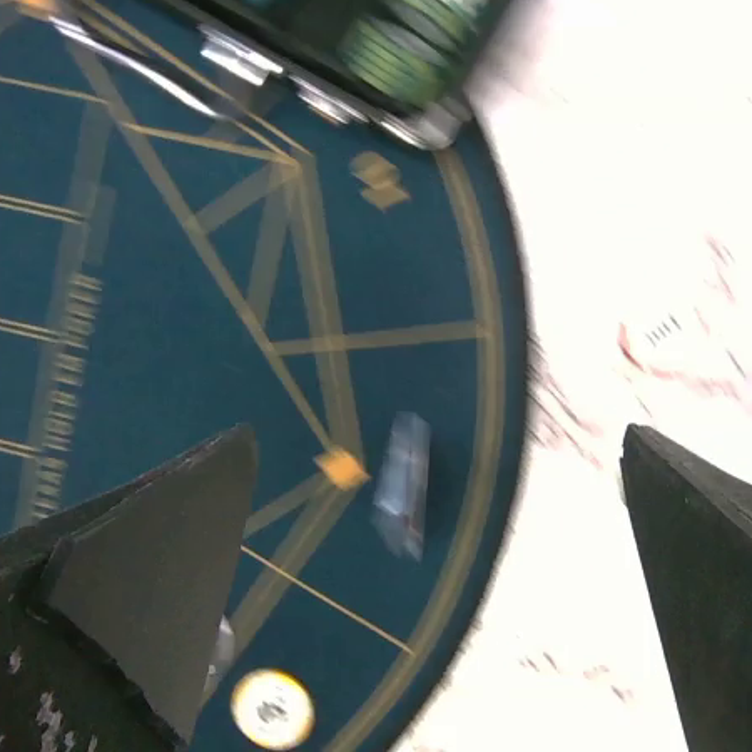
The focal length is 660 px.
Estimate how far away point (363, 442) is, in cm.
33.1
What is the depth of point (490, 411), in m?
0.33
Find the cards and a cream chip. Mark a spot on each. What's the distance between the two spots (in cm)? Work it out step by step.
Cards: at (400, 482), depth ≈ 33.0 cm
Cream chip: at (273, 711), depth ≈ 33.9 cm
Difference across the image ≈ 13.9 cm
Depth difference = 33.9 - 33.0 = 0.9 cm
Total distance = √(difference across the image² + depth difference²) = √(13.9² + 0.9²) = 13.9 cm
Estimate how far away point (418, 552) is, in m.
0.33
